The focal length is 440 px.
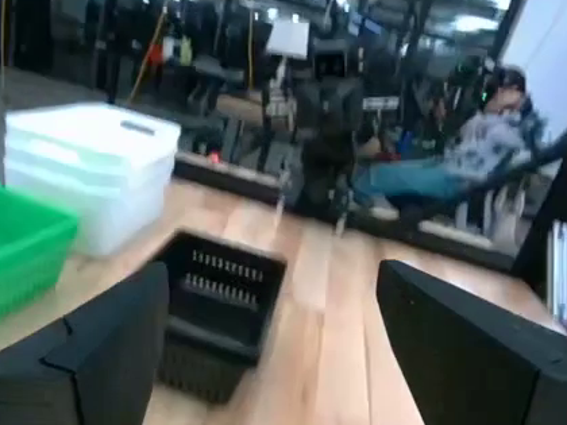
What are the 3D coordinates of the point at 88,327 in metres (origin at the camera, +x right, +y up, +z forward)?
(-0.032, -0.019, 0.068)

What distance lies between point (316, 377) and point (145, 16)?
434.6 cm

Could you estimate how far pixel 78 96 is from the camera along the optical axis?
449.8 cm

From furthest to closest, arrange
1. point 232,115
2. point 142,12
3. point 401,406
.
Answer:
point 142,12 → point 232,115 → point 401,406

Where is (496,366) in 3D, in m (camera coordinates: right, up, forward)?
(0.031, -0.023, 0.069)

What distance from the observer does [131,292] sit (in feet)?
0.273

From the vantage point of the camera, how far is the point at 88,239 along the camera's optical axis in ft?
1.426

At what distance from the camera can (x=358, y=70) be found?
60.7 centimetres

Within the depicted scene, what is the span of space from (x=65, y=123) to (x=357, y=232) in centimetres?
50.0

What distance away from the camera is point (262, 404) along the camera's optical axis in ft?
1.107

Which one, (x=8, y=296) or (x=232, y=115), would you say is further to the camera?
(x=232, y=115)

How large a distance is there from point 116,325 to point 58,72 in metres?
5.009

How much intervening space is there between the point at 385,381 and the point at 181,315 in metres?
0.196

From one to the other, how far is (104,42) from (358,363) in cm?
447.1

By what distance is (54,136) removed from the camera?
0.403 meters

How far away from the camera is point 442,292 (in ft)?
0.290

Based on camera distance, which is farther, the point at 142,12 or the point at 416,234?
the point at 142,12

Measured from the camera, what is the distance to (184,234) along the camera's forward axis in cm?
42.9

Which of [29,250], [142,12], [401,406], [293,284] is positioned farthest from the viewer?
[142,12]

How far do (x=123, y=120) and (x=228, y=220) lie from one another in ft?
0.714

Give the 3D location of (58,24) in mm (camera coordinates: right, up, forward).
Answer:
(-2235, 1870, 4067)

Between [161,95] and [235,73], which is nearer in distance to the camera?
[235,73]

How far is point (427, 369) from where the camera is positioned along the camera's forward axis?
0.087 meters
